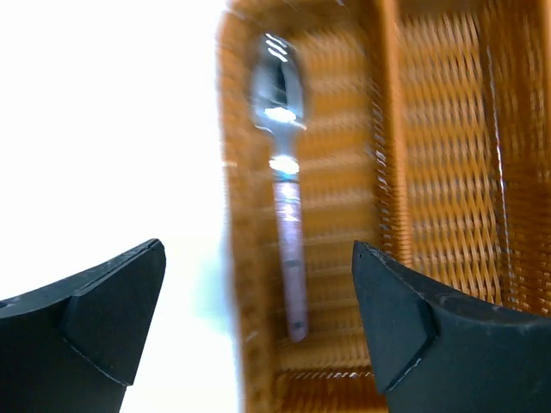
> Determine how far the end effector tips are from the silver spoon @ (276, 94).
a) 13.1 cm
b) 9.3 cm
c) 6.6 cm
a
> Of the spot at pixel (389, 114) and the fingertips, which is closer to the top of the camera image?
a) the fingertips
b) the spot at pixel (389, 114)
b
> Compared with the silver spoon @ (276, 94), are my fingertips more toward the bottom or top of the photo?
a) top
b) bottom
b
